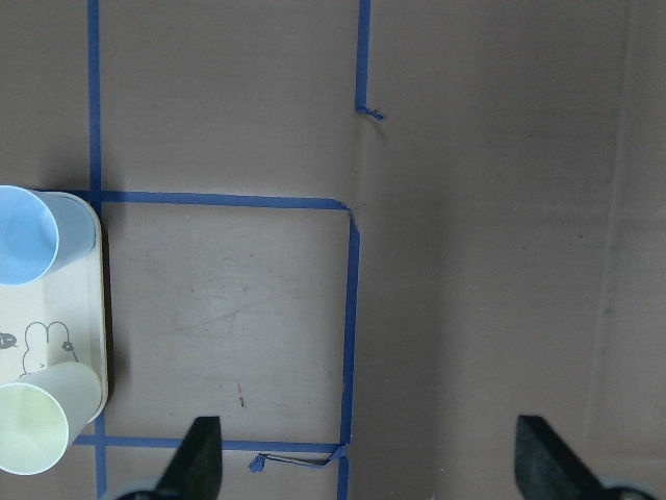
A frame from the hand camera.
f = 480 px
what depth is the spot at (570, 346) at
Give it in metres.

Around 0.466m

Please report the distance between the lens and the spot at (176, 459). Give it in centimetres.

Around 11.8cm

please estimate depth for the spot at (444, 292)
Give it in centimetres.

Around 45.7cm

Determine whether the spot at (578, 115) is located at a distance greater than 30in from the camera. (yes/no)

No

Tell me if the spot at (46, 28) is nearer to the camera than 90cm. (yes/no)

Yes

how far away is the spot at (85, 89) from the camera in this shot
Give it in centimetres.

Around 43.3cm

